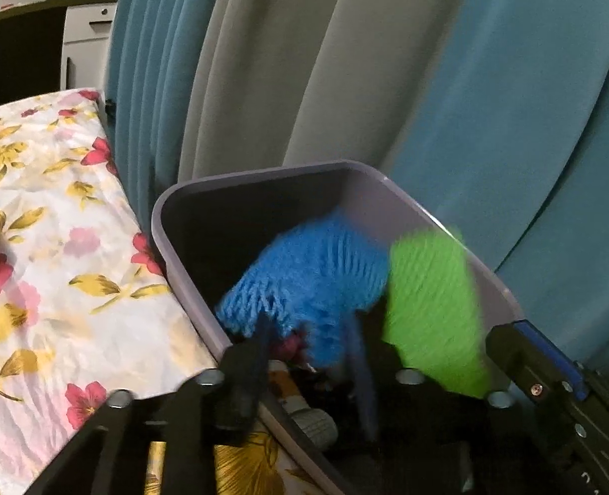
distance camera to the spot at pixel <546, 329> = 19.8 centimetres
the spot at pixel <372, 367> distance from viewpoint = 8.3 centimetres
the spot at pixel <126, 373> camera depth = 13.0 centimetres
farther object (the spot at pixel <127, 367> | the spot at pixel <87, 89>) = The spot at pixel <87, 89>
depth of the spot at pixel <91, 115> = 29.2 centimetres
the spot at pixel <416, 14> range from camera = 20.7 centimetres
